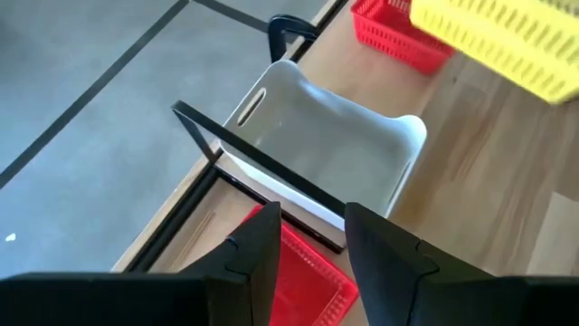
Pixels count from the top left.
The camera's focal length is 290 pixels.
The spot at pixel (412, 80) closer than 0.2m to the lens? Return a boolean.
False
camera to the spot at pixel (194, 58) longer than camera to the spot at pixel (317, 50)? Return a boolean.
True
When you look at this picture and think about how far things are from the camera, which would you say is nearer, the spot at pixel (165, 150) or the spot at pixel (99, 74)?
spot at pixel (165, 150)
